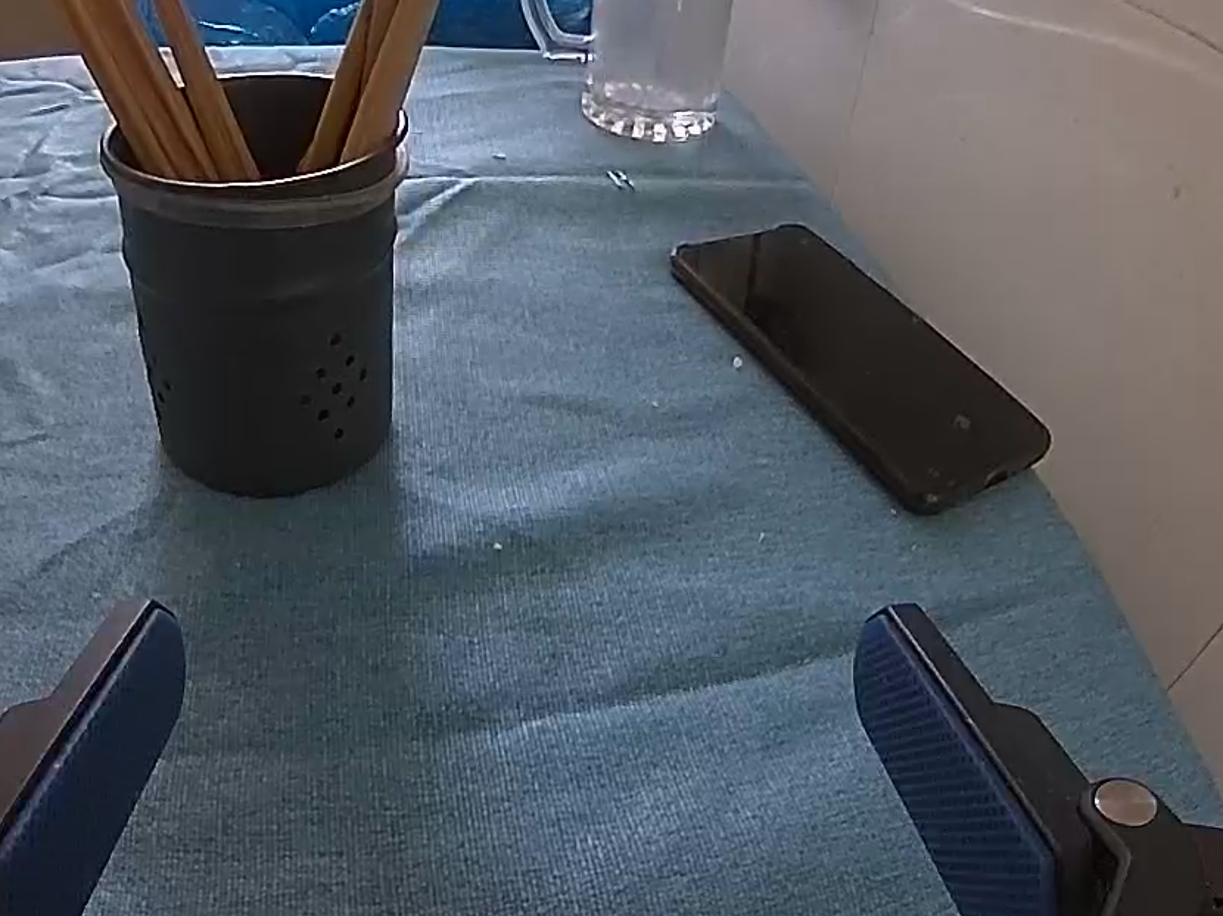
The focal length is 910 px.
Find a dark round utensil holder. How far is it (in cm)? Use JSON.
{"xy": [261, 312], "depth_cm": 21.6}
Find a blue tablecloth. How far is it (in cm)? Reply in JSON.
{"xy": [537, 812], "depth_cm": 18.2}
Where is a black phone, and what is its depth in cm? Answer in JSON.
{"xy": [858, 363], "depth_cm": 32.0}
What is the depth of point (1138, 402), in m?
0.362
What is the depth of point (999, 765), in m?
0.074
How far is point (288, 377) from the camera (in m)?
0.232
